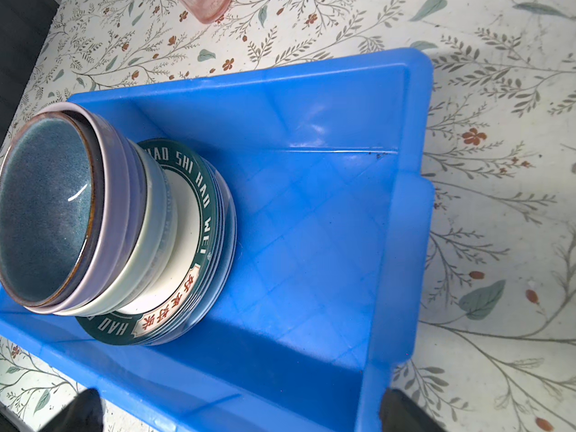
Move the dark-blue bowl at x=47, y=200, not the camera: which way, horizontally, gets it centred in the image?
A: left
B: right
B
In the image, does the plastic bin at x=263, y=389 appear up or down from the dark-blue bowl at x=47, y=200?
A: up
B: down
B
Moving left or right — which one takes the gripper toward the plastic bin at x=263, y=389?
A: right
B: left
A
